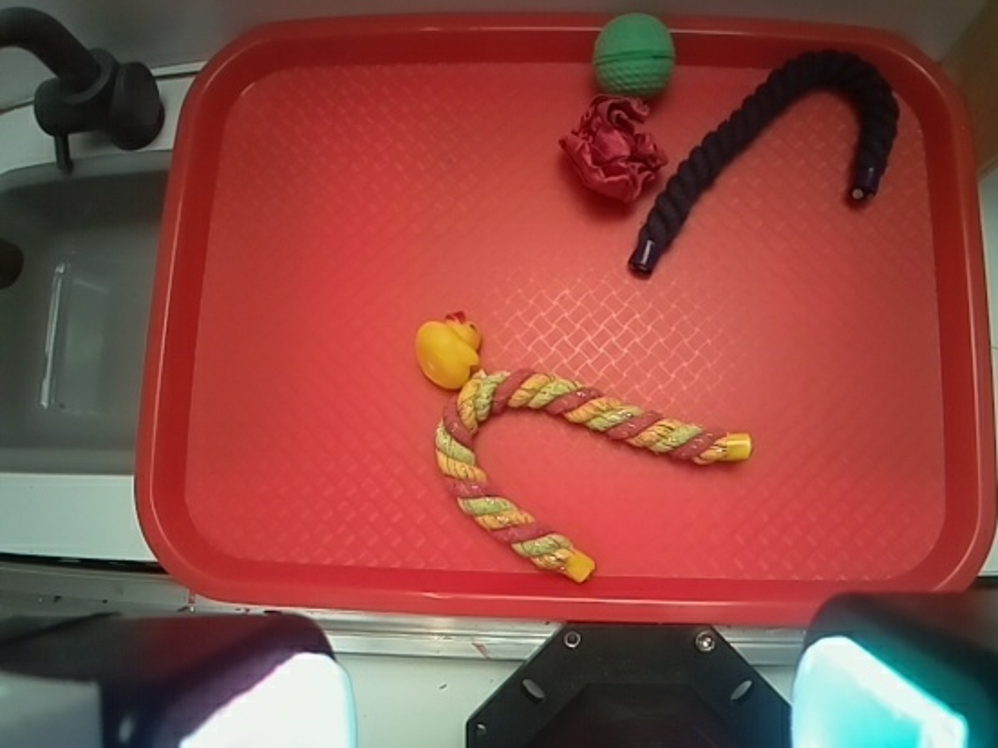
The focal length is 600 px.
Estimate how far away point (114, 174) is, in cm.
33.2
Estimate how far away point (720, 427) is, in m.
0.295
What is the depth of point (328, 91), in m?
0.317
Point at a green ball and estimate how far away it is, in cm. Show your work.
Location: (633, 55)
Edge pixels: (593, 55), (675, 55)
Apparent size = 675 - 593 = 82 px
Real size ≈ 4.2 cm
Distance from the camera = focal length * real size / apparent size = 600 * 4.2 / 82 = 30.7 cm
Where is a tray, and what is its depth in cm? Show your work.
Location: (328, 266)
Edge pixels: (154, 309), (986, 327)
Apparent size = sqrt((986 - 154)^2 + (327 - 309)^2) = 832 px
Real size ≈ 41.7 cm
Distance from the camera = focal length * real size / apparent size = 600 * 41.7 / 832 = 30.1 cm
